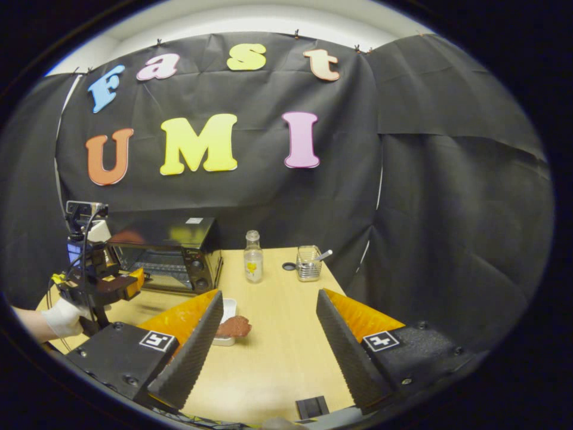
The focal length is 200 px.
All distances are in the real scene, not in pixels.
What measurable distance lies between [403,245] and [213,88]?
3.948 feet

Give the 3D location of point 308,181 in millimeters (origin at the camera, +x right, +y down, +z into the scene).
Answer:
(102, -173, 873)

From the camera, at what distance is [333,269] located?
105.7 cm

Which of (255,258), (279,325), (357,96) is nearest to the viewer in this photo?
(279,325)

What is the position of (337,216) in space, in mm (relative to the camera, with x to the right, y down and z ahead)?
(259, 8, 948)

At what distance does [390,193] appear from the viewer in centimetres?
83.9

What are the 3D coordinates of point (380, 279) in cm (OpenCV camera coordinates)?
(52.0, 38.8, 89.9)

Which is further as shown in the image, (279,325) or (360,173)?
(360,173)

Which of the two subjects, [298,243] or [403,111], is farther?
[298,243]

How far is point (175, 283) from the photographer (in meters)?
0.475

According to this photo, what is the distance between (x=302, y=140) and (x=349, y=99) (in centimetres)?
38.4

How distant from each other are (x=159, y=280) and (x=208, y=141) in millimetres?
661

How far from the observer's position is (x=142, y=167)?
0.681 metres

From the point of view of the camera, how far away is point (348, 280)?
1.105m

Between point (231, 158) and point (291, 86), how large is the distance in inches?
19.62

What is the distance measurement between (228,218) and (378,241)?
777 mm

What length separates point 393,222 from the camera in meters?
0.827

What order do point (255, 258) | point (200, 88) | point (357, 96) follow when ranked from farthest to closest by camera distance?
point (357, 96)
point (200, 88)
point (255, 258)

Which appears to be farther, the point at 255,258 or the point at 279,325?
the point at 255,258

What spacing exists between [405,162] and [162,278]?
1067mm

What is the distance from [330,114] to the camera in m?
0.780

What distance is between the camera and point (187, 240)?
1.512 ft

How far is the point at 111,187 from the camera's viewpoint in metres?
0.652
